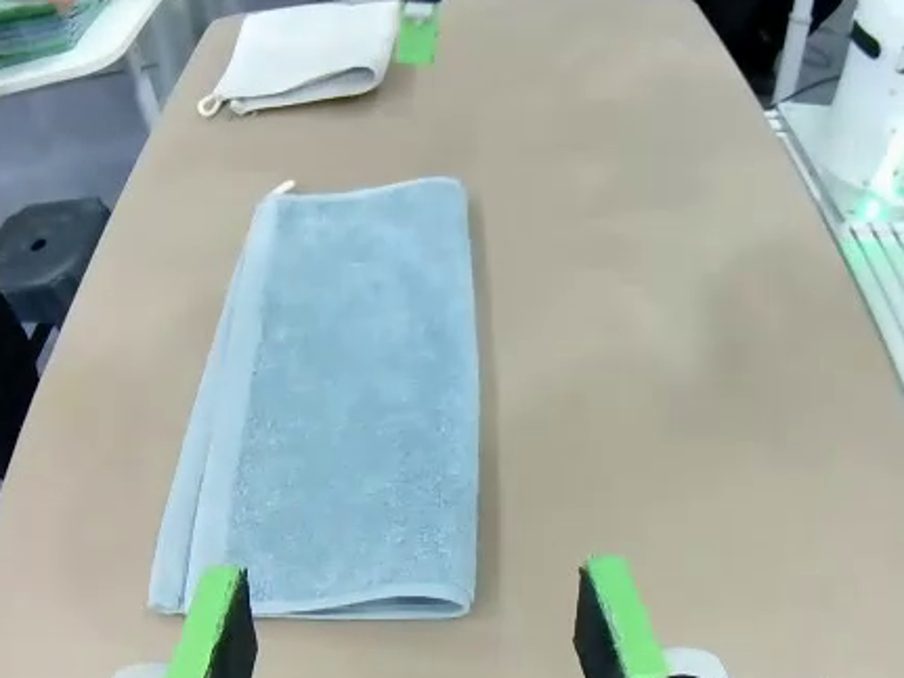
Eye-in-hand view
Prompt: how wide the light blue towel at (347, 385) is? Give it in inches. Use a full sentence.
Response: The span of the light blue towel at (347, 385) from edge to edge is 7.2 inches.

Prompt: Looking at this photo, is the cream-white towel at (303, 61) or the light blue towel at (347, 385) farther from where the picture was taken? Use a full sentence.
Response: Of the cream-white towel at (303, 61) and the light blue towel at (347, 385), the one with the larger depth is the cream-white towel.

